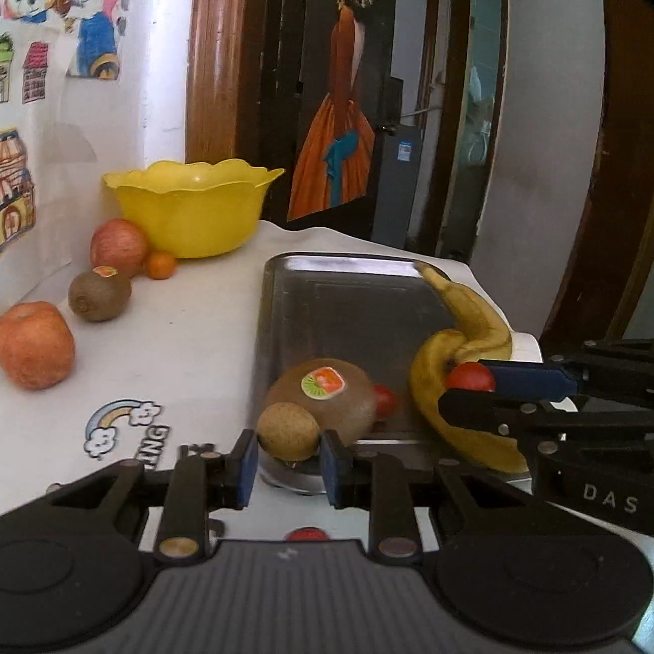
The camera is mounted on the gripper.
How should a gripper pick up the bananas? Gently, around the middle, without squeezing hard
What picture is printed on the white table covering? A rainbow with clouds
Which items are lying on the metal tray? Bananas, a large brown fruit with a sticker, and small red fruits
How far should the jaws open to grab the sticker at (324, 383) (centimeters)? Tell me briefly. That'd be about 2.1cm.
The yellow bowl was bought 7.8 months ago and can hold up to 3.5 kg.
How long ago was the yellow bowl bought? 7.8 months ago
